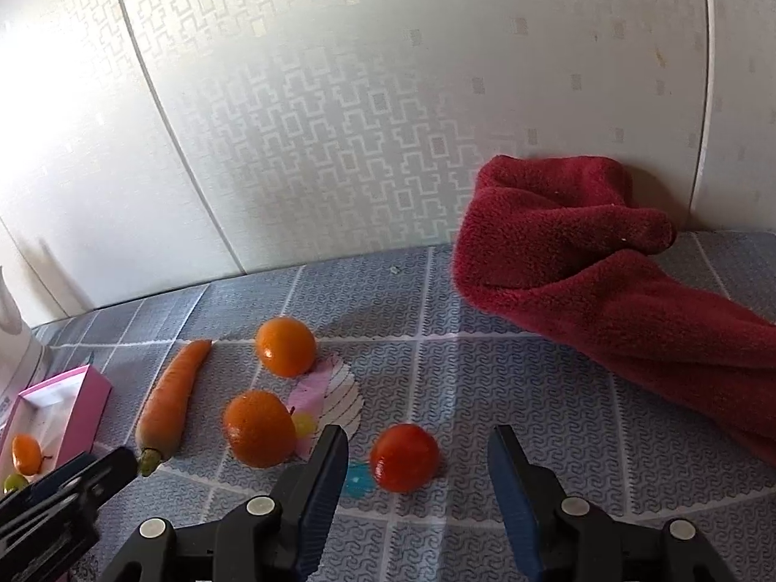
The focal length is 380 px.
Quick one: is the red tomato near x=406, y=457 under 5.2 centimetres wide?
Yep

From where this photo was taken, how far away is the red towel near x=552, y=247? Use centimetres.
16.0

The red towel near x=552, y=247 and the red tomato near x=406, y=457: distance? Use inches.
4.4

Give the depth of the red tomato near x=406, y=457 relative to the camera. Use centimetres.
15.0

